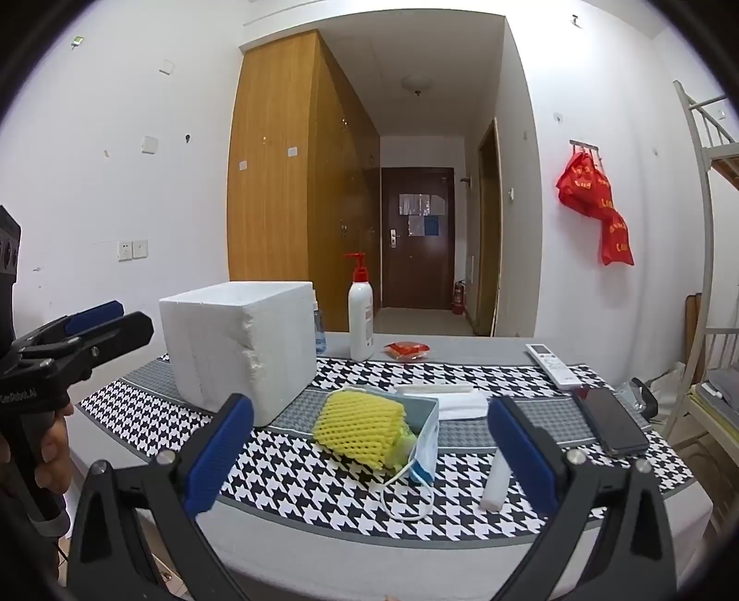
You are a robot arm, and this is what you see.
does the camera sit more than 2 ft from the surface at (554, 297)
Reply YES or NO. YES.
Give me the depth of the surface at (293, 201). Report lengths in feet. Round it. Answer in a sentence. From the viewpoint of this photo, the surface at (293, 201) is 5 ft away.
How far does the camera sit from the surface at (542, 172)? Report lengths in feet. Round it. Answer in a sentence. From where the picture was taken, the surface at (542, 172) is about 4 ft away.
